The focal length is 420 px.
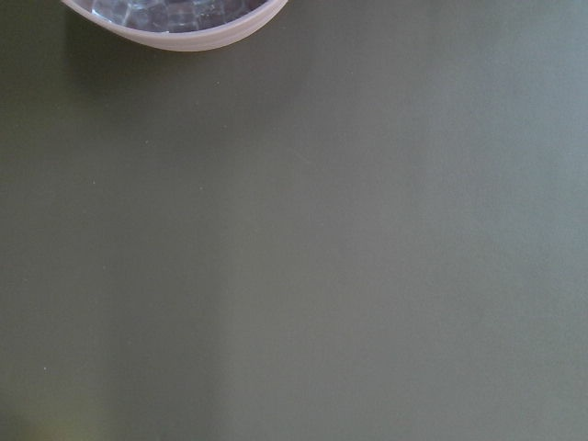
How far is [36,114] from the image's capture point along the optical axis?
34.2cm

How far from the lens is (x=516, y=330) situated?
0.355 metres

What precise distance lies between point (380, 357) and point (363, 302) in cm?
4.8

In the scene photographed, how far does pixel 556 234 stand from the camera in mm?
355

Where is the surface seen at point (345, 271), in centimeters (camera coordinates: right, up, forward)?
(4.2, -4.3, 35.1)

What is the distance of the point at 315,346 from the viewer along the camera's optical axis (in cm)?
35.1

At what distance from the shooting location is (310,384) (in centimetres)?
35.1

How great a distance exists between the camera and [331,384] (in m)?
0.351

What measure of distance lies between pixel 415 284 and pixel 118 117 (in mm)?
279

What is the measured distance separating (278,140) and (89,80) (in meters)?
0.160

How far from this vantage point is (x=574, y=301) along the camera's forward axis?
35.6 centimetres

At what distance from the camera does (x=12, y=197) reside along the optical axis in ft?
1.122

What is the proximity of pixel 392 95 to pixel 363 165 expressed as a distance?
2.49 inches

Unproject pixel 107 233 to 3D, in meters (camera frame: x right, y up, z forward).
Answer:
(-0.152, -0.012, 0.345)

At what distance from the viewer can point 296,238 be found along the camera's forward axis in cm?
34.9

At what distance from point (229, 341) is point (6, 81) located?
277 mm

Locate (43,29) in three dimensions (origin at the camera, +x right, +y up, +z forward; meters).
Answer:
(-0.203, 0.153, 0.342)

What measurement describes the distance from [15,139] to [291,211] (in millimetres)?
231
